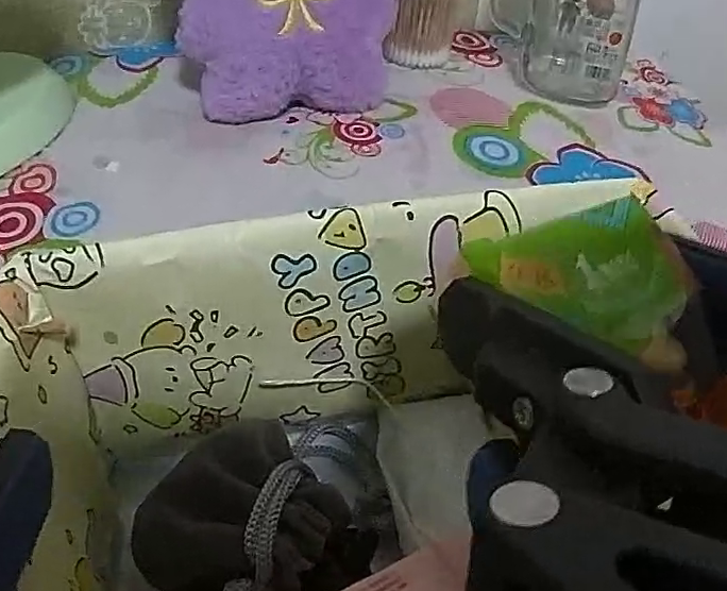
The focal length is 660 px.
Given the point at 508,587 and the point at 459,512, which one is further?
the point at 459,512

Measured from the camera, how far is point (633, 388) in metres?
0.085

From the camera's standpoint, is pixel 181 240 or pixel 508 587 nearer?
pixel 508 587

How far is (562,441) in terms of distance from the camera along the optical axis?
0.266ft

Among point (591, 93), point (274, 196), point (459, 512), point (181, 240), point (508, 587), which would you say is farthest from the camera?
point (591, 93)

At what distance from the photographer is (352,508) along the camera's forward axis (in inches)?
7.23

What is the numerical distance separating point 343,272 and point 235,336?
1.33 inches

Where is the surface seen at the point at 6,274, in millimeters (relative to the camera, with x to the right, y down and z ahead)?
(-85, -4, 140)

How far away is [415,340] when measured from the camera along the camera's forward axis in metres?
0.199

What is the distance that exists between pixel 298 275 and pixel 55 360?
0.067 meters

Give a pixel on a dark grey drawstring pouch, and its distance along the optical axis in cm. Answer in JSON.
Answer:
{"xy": [249, 534], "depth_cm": 15.4}

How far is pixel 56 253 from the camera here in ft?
0.474

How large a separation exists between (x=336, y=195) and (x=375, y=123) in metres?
0.079

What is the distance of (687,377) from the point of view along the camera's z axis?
114mm

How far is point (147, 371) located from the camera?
0.571ft

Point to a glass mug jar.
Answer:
[578, 2]

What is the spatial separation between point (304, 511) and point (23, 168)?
283mm

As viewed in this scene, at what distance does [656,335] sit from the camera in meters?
0.118

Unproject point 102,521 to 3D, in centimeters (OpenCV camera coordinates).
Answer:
(-7.4, 6.8, 17.3)

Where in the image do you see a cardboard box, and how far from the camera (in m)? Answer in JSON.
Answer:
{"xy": [206, 310], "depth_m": 0.165}
